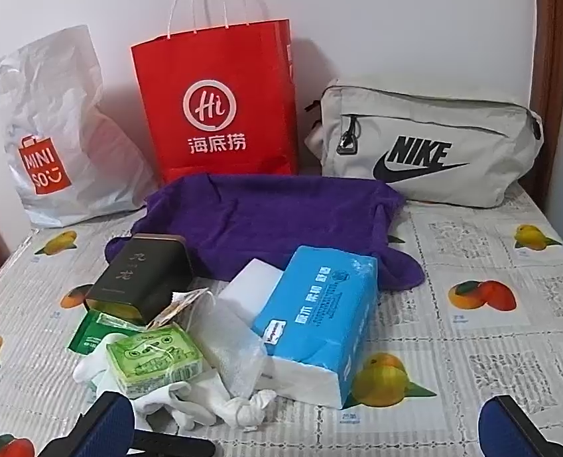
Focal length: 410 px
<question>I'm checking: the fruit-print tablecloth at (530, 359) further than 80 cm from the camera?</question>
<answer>No</answer>
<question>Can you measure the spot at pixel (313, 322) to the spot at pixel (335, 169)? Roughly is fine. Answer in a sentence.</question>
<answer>The spot at pixel (313, 322) and the spot at pixel (335, 169) are 35 cm apart.</answer>
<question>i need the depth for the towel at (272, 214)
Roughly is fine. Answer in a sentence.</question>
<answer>The towel at (272, 214) sits 61 cm from the camera.</answer>
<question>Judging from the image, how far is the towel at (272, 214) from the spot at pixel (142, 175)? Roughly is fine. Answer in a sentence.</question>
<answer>The 3D distance between the towel at (272, 214) and the spot at pixel (142, 175) comes to 25 cm.</answer>
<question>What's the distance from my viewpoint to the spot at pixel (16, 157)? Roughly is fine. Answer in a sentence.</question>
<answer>Relative to the camera, the spot at pixel (16, 157) sits at a depth of 58 cm.</answer>
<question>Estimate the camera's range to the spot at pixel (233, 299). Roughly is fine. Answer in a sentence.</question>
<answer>The z-distance from the camera to the spot at pixel (233, 299) is 41 cm.</answer>
